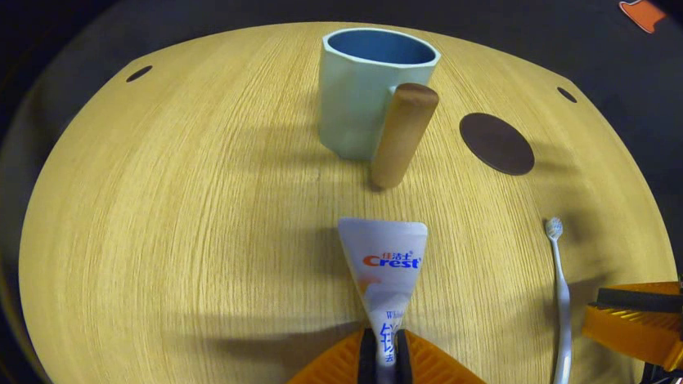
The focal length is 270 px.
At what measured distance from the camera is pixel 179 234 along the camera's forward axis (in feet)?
0.572

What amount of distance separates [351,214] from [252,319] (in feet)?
0.355

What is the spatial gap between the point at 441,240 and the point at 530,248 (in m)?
0.089

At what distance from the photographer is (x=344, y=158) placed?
219 mm

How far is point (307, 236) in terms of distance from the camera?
178mm

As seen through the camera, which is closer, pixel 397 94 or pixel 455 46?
pixel 397 94

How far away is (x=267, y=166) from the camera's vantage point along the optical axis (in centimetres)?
21.1

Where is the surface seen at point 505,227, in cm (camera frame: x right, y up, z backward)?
(13.9, -3.0, -18.9)

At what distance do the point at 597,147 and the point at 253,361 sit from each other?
57.7 centimetres

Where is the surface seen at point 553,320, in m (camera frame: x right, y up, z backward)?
(0.177, -0.118, -0.141)

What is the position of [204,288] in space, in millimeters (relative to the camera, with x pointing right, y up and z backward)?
(-98, -70, -153)

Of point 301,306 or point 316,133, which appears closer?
point 301,306

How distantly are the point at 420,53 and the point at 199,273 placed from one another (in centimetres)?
24.3

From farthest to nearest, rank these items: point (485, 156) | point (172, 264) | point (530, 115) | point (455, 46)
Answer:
1. point (455, 46)
2. point (530, 115)
3. point (485, 156)
4. point (172, 264)

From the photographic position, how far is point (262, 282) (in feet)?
0.519

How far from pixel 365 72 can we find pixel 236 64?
27.3cm

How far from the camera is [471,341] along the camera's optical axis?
0.136 m

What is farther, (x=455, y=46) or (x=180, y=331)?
(x=455, y=46)

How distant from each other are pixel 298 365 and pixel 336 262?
0.083 metres

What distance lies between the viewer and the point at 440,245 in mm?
178

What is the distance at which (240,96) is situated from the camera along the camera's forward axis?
0.267 metres

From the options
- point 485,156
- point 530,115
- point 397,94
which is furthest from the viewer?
point 530,115

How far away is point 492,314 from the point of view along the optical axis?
148 millimetres
